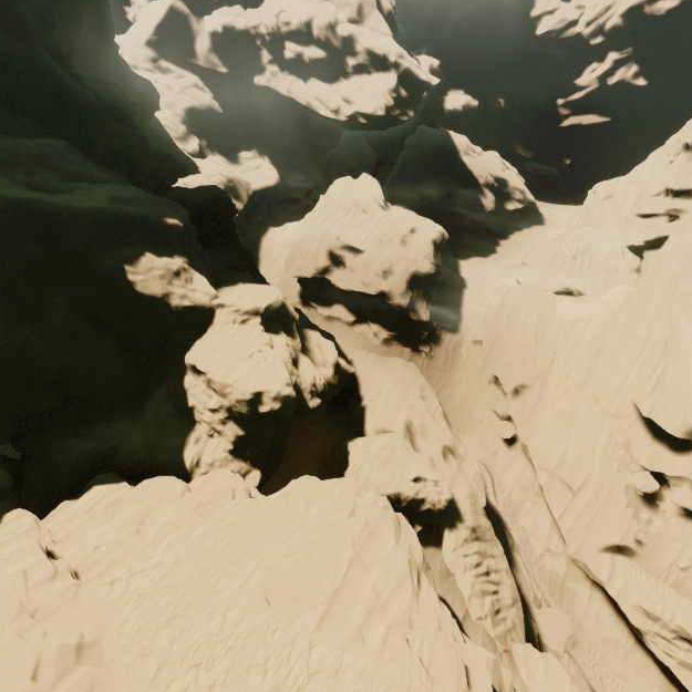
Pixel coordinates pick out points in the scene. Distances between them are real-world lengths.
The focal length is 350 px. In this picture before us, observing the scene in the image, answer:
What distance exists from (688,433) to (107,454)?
3271 cm

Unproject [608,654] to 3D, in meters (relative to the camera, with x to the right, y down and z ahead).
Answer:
(16.19, 19.07, 21.78)

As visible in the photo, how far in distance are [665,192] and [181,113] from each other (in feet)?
179

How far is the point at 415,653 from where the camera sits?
1178 cm

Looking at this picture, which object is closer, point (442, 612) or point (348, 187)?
point (442, 612)

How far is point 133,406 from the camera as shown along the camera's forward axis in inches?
739

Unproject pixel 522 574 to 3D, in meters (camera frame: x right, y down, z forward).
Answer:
(11.96, 15.50, 23.99)

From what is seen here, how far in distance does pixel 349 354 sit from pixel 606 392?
63.5 feet

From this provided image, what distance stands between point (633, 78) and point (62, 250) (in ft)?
272

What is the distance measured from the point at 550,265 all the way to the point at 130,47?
185ft

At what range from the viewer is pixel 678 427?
71.3 feet

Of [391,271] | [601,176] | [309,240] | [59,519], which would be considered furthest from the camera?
[601,176]

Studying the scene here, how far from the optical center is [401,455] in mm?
21025

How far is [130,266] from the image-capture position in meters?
18.8

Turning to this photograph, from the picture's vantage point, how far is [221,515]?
523 inches

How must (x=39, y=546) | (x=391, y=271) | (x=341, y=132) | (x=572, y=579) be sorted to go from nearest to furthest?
(x=39, y=546) → (x=572, y=579) → (x=391, y=271) → (x=341, y=132)

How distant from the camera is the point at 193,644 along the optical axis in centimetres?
1071

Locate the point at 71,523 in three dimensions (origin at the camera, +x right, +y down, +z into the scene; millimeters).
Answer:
(-10304, 6654, 13195)

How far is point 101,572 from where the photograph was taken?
11.7 meters

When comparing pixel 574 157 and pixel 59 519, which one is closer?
pixel 59 519

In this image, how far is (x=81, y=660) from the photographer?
9815mm

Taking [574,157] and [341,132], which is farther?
[574,157]

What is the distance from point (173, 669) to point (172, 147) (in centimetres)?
3539
